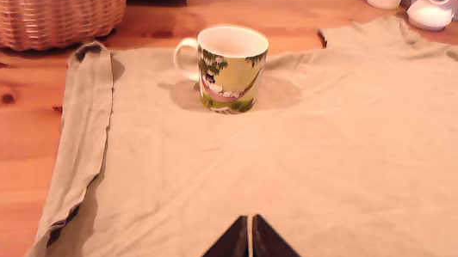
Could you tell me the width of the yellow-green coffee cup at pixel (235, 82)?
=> 10.6 cm
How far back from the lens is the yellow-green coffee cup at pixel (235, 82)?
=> 43.9 cm
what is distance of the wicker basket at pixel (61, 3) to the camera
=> 50.0 cm
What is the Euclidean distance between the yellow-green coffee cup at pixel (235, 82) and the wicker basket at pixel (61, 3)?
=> 25.6 cm
